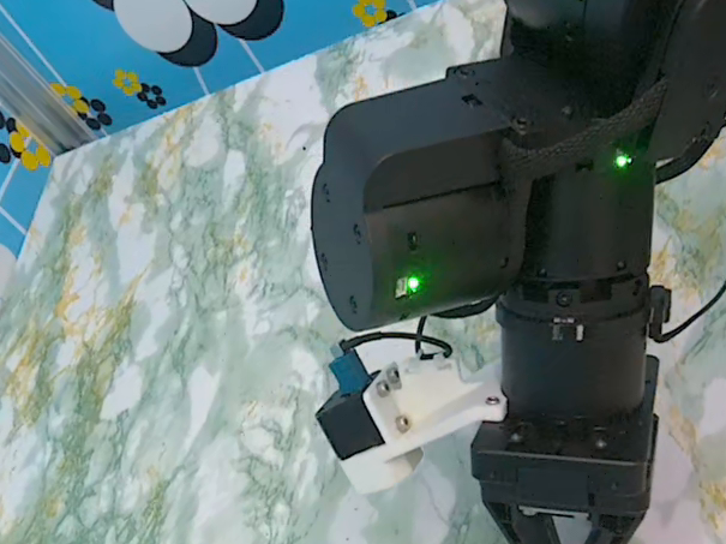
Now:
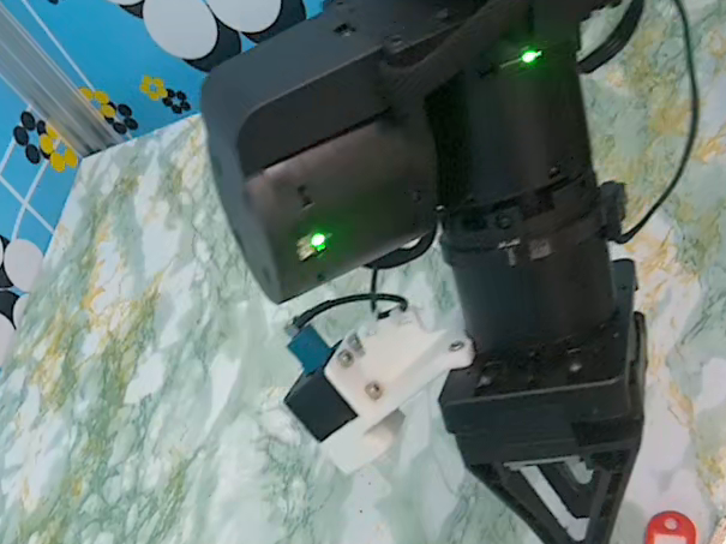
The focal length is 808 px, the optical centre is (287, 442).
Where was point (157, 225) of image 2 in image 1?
[133, 228]
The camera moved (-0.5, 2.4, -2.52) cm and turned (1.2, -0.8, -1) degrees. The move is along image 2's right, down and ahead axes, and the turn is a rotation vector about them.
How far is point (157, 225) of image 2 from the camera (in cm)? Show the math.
In image 1: (133, 228)
Lens distortion: small, but non-square pixels can throw off triangulation
Estimated depth ≈ 78.7 cm
